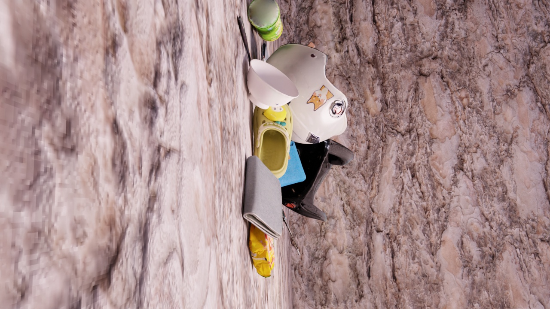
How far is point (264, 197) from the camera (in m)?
0.710
